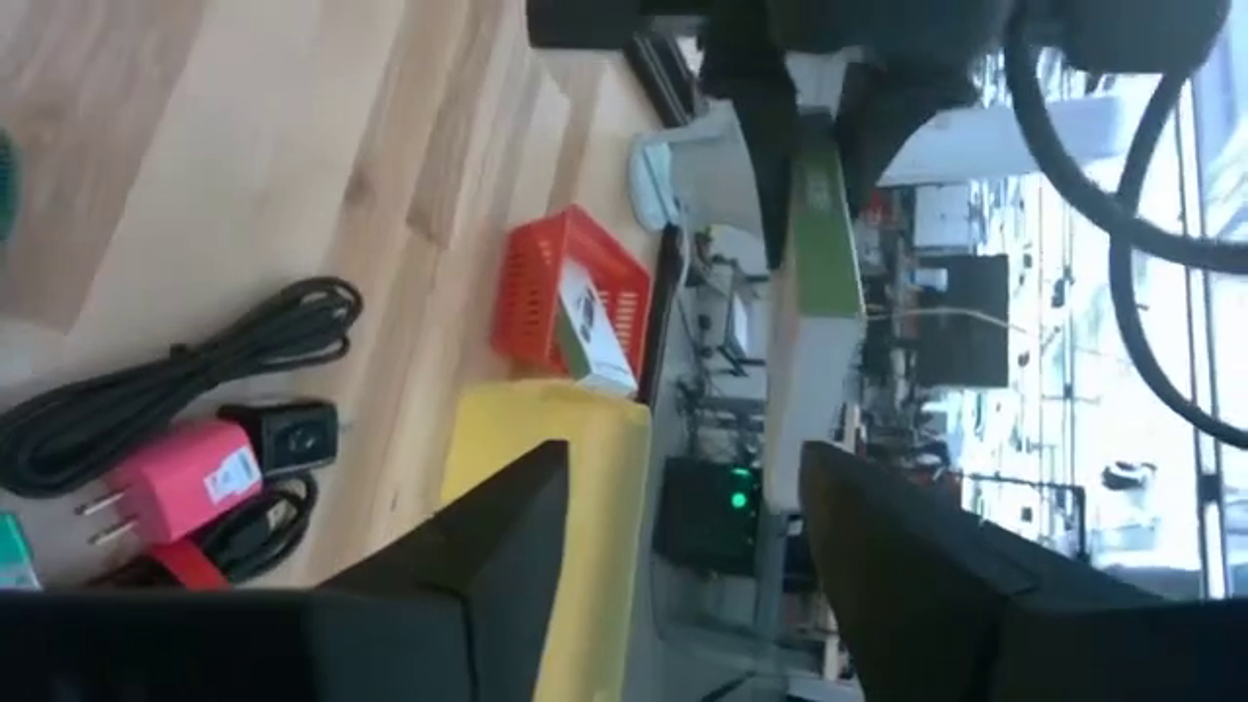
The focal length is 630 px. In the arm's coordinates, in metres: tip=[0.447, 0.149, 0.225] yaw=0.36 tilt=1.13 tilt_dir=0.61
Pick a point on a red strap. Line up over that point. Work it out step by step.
Red strap: pixel (180, 554)
Spot straight below the gripper: (22, 363)
Error right in the picture ≈ 0.032 m
Error up in the picture ≈ -0.078 m
Picture right, in the arm's axes = (cos(yaw), sin(yaw)) = (cos(0.36), sin(0.36)) = (0.936, 0.352)
Picture up, in the arm's axes = (-sin(yaw), cos(yaw)) = (-0.352, 0.936)
Move = error right × picture right + error up × picture up = 0.032 × (0.936, 0.352) + (-0.078) × (-0.352, 0.936) = (0.057, -0.062) m
Goal = tip + move = (0.447, 0.149) + (0.057, -0.062) = (0.504, 0.087) m
Distance to move = √(0.057² + (-0.062)²) = 0.084 m
Lined up before the move (within 0.02 m)? 0.084 ≥ 0.02, so no
